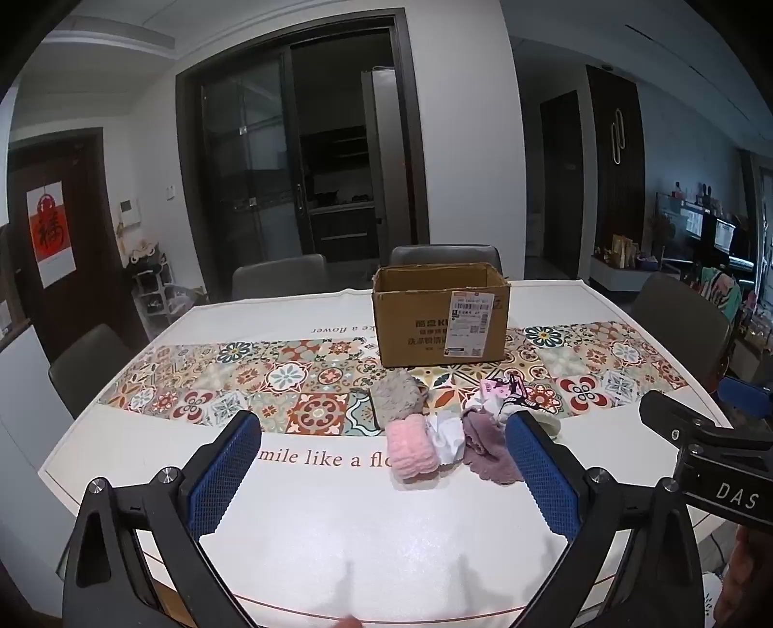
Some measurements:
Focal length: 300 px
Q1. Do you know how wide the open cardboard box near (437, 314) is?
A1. 0.228 m

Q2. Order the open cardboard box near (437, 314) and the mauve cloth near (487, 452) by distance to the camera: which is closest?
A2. The mauve cloth

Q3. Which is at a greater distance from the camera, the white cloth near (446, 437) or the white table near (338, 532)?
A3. The white cloth

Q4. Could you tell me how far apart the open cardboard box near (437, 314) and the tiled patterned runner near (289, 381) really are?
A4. 0.301 m

